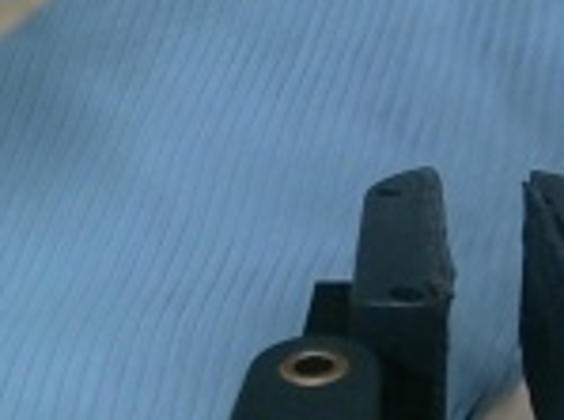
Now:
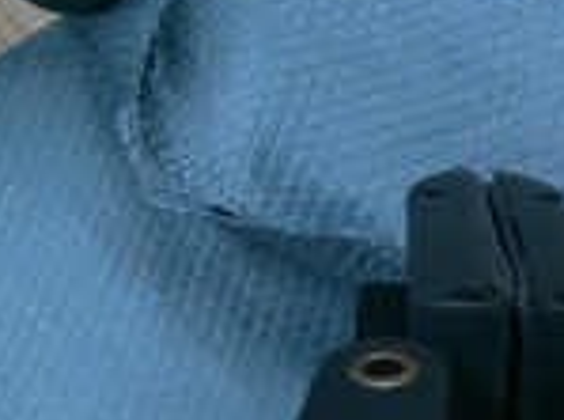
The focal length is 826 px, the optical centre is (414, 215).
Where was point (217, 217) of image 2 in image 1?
moved
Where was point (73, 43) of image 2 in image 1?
moved
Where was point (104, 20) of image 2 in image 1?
moved
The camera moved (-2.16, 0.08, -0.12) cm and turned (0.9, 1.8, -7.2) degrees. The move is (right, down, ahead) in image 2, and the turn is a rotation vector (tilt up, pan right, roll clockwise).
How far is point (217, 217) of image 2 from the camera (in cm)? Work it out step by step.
Match in image 1: it moved, so can't triangulate
Estimated depth ≈ 11.2 cm
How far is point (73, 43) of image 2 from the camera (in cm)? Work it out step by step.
Match in image 1: it moved, so can't triangulate
Estimated depth ≈ 13.8 cm
